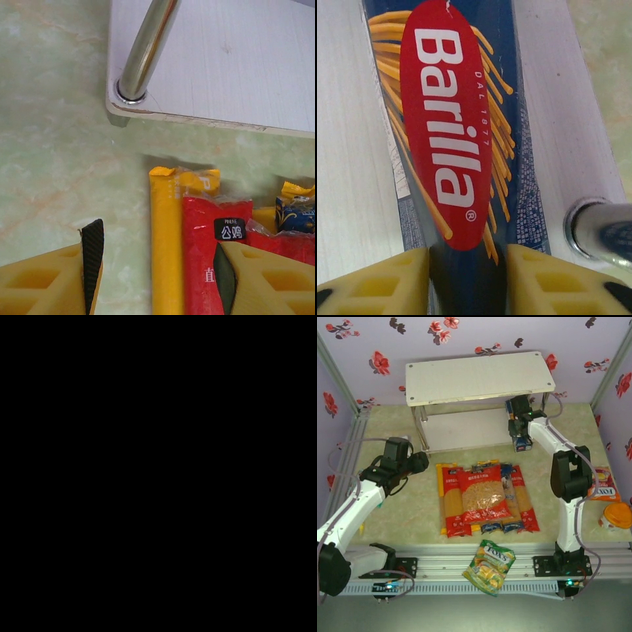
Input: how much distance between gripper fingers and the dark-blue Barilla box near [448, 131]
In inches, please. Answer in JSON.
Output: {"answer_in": 1.8}
